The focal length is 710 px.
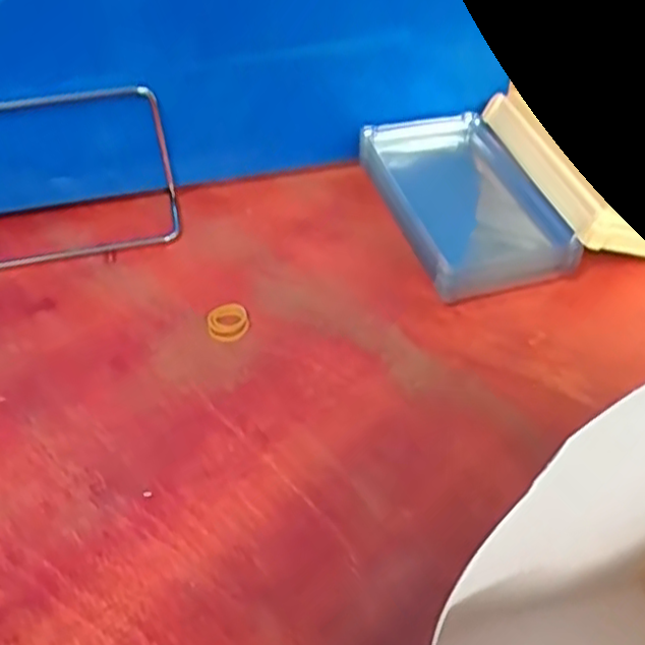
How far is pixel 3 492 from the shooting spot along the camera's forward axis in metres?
0.315

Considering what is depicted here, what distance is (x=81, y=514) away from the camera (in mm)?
308

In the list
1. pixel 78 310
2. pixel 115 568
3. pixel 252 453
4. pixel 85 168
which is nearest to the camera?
pixel 115 568

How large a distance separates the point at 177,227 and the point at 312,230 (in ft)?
0.290

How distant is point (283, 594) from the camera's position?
0.278 m

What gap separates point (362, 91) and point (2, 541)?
0.337 metres

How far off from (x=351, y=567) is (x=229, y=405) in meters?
0.102

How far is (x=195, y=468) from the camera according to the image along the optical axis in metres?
0.323

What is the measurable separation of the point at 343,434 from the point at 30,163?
0.280m

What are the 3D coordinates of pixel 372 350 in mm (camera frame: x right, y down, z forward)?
(26, 15, 375)

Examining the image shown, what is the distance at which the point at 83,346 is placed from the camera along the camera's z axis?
1.255ft

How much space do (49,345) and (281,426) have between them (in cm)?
14.1

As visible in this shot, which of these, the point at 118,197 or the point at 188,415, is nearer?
the point at 188,415

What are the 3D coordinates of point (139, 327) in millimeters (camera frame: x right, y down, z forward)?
(-100, 3, 390)

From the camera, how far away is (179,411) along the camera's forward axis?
352mm

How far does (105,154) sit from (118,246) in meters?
0.060

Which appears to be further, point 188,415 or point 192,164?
point 192,164

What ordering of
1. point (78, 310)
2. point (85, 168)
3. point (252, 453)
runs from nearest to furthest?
point (252, 453)
point (78, 310)
point (85, 168)

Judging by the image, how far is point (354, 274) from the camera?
1.372 feet

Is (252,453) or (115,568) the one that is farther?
(252,453)

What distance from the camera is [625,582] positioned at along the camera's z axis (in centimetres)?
26.1

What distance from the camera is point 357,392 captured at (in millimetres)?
356

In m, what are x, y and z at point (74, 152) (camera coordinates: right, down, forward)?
(-0.154, -0.106, 0.442)
